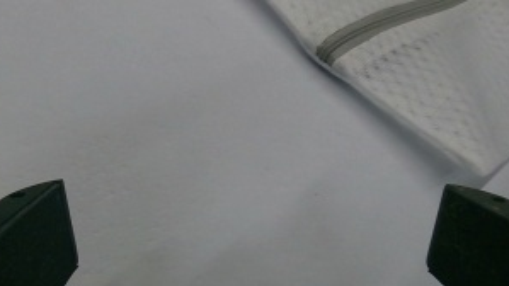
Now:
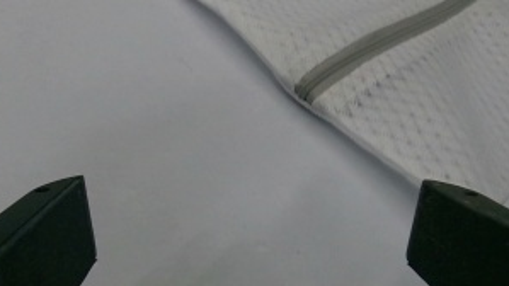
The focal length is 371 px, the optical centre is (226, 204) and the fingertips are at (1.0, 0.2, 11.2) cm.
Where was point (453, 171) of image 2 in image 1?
[462, 129]
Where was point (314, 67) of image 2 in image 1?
[335, 31]
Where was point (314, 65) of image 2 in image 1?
[335, 30]
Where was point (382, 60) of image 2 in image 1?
[398, 31]
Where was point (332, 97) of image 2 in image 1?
[352, 59]
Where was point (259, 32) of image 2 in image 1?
out of view
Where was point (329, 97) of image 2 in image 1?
[349, 59]
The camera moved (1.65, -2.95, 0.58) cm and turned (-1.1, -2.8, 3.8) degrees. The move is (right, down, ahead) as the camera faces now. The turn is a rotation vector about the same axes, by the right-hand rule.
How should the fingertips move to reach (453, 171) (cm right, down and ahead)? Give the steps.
In image 1: (462, 129)
Lens distortion: small
Without the rotation = (462, 129) rotated by (1.1, 2.8, -3.8) degrees = (483, 102)
Disparity in y = 102 - 171 = -69 px
Pixels from centre = 102 - 204 = -102 px
Depth = (focal length * move down - pixels from centre * move ahead) / disparity = (371 * (-2.95) - (-102) * 0.58) / (-69) = (-1094.45 - (-59.16)) / (-69) = -1035.29 / (-69) = 15.0 cm
Right of the camera = (x - centre x) * depth / focal length = (453 - 226) * 15.0 / 371 = 9.2 cm
Down from the camera = (y - centre y) * depth / focal length = (171 - 204) * 15.0 / 371 = -1.3 cm
Offset = (right, down, depth) - fingertips = (9.2, -1.3, 15.0) - (1.0, 0.2, 11.2) = (8.2, -1.5, 3.8) cm
Between the fingers? no
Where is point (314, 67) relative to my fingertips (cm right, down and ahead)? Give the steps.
In image 1: (335, 31)
Lens distortion: small
Without the rotation = (335, 31) rotated by (1.1, 2.8, -3.8) degrees = (344, 12)
Disparity in y = 12 - 67 = -55 px
Pixels from centre = 12 - 204 = -192 px
Depth = (focal length * move down - pixels from centre * move ahead) / disparity = (371 * (-2.95) - (-192) * 0.58) / (-55) = (-1094.45 - (-111.36)) / (-55) = -983.09 / (-55) = 17.9 cm
Right of the camera = (x - centre x) * depth / focal length = (314 - 226) * 17.9 / 371 = 4.2 cm
Down from the camera = (y - centre y) * depth / focal length = (67 - 204) * 17.9 / 371 = -6.6 cm
Offset = (right, down, depth) - fingertips = (4.2, -6.6, 17.9) - (1.0, 0.2, 11.2) = (3.2, -6.8, 6.7) cm
Between the fingers? no
